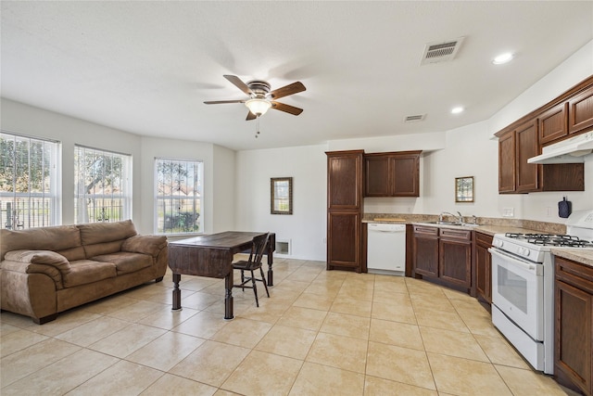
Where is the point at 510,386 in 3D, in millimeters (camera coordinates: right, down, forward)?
(1496, 1312, 1768)

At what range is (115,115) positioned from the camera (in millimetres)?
3748

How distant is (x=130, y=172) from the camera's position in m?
4.77

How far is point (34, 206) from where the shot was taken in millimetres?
3463

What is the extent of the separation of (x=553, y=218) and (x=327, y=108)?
2.80 metres

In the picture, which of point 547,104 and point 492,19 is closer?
point 492,19

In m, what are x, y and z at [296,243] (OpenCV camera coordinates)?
(-0.01, 1.02, 5.71)

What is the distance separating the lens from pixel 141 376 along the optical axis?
6.05 ft

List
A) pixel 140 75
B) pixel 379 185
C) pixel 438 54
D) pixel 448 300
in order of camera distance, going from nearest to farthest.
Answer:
pixel 438 54 < pixel 140 75 < pixel 448 300 < pixel 379 185

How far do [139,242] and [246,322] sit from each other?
2.36 meters

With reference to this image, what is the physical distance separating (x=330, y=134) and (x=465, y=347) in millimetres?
3614

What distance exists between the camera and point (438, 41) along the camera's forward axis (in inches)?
76.7

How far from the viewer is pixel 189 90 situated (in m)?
2.86

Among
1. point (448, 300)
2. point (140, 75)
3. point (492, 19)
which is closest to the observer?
point (492, 19)

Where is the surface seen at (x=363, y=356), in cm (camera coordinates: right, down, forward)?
(56, 131, 210)

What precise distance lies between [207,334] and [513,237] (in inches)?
119

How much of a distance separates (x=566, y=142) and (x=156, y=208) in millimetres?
5895

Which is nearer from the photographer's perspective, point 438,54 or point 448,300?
point 438,54

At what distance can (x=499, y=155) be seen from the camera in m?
3.28

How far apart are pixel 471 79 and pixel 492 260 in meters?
1.88

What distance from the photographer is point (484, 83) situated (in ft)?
8.77

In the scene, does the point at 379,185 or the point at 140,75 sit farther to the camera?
the point at 379,185

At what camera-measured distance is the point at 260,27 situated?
180cm
